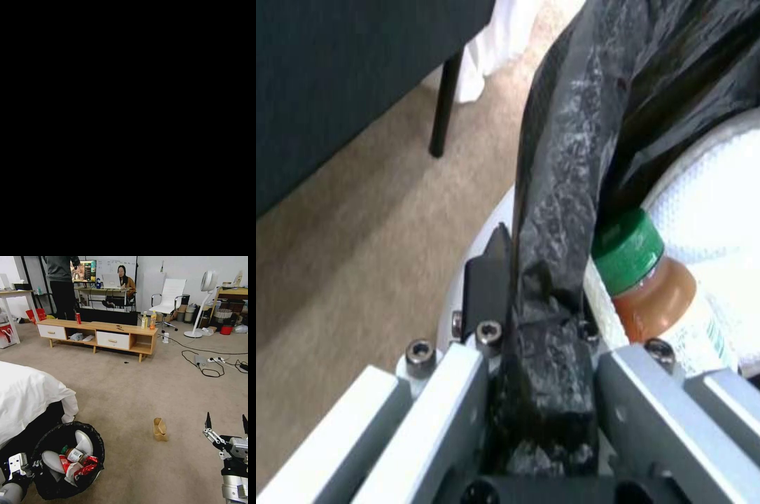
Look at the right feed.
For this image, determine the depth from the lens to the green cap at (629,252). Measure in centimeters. The camera is 17.2 cm from the green cap at (629,252).
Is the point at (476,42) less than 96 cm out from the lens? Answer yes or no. yes
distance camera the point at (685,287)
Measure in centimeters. 17.6 cm.
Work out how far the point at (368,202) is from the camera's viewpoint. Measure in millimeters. About 491 mm from the camera.
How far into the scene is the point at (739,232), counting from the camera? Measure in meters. Roughly 0.200 m from the viewpoint.
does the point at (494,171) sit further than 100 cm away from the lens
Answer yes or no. no
